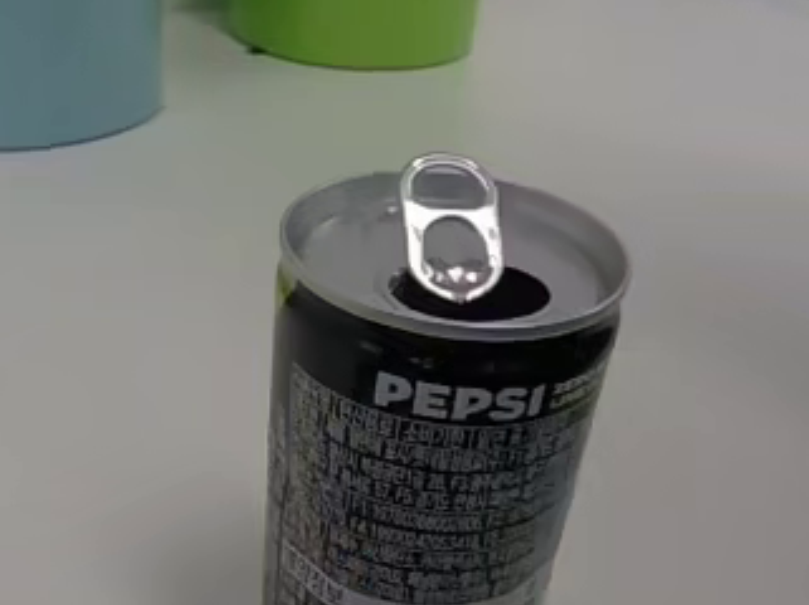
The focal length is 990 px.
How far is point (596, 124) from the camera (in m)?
0.51
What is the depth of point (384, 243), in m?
0.15
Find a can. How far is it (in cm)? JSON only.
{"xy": [439, 374], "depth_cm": 13.2}
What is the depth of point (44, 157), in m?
0.43
